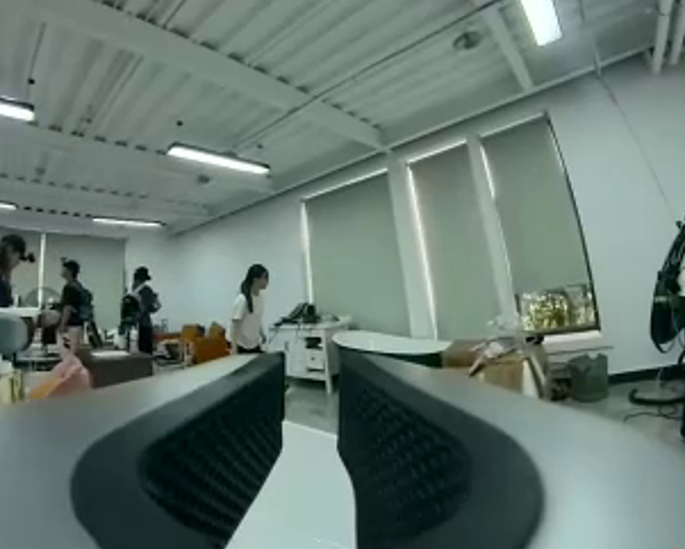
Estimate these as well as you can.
The distance from the camera to the spot at pixel (x=565, y=301) comes out to 3.01 m.
In this image, the depth of the spot at pixel (x=376, y=324) is roughly 4.17 m.
Relative to the camera, the spot at pixel (x=547, y=33) sits at a depth of 1.71 m.
The spot at pixel (x=317, y=217) and the spot at pixel (x=565, y=301) sit about 3.12 m from each other.
From where the picture was taken, the spot at pixel (x=317, y=217) is about 4.67 m away.
